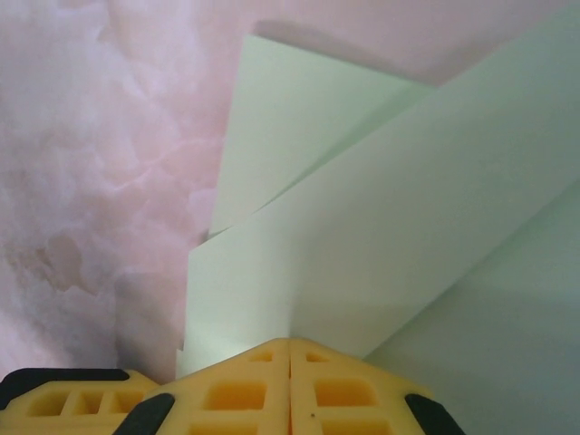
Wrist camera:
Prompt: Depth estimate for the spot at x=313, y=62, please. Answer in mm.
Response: It's about 74 mm away.

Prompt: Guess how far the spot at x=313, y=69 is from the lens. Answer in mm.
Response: Roughly 74 mm.

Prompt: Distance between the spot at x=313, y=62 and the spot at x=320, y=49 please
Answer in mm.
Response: 3 mm or so.

